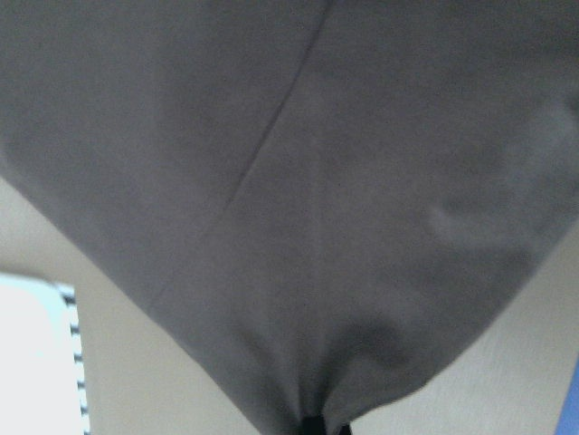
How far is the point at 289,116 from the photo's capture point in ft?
0.668

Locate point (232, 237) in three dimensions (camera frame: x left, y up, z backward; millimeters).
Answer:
(30, -11, -220)

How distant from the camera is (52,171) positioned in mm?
236

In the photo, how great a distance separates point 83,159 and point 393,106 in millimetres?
168

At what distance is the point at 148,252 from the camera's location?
0.233 metres

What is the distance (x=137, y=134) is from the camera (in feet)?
0.720

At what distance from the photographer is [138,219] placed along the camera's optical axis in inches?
9.13

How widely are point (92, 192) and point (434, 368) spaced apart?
0.198 meters

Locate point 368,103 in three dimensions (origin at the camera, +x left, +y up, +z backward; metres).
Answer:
(-0.036, 0.052, -0.195)

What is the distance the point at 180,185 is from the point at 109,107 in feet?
0.182

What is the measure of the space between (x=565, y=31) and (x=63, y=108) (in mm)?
246

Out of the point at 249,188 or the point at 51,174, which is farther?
the point at 51,174

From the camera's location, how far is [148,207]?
229mm

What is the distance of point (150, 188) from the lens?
22.6 centimetres

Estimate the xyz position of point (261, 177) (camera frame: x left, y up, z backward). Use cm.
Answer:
(1.5, 2.0, -21.4)

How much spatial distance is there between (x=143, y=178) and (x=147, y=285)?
0.198ft

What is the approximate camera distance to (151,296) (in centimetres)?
23.5

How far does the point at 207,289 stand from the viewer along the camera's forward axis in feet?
0.721

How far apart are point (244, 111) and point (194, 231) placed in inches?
2.70
